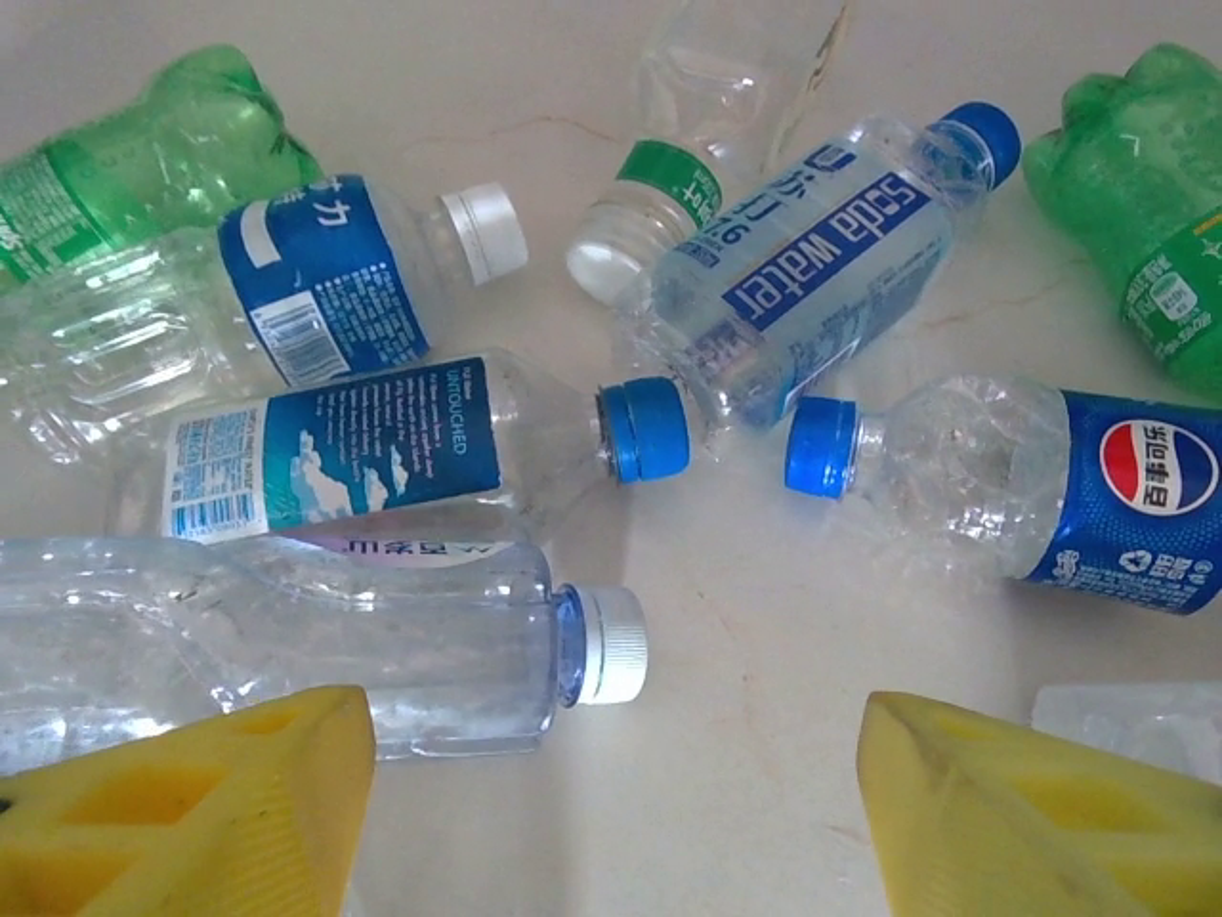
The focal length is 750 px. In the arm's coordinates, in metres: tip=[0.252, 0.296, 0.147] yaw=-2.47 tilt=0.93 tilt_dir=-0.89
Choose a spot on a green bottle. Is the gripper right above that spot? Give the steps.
Green bottle: pixel (201, 148)
Going straight down, the gripper lands at: (623, 786)
Gap right in the image ≈ -0.139 m
Gap up in the image ≈ 0.190 m
Image right, in the arm's axes = (cos(yaw), sin(yaw)) = (cos(-2.47), sin(-2.47)) = (-0.783, -0.622)
Image up, in the arm's axes = (-sin(yaw), cos(yaw)) = (0.622, -0.783)
Move = gap right × image right + gap up × image up = -0.139 × (-0.783, -0.622) + 0.190 × (0.622, -0.783) = (0.227, -0.062) m
New position = tip + move = (0.252, 0.296) + (0.227, -0.062) = (0.479, 0.234) m
Distance to move = √(0.227² + (-0.062)²) = 0.235 m
Lined up (within 0.02 m)? 0.235 ≥ 0.02, so no
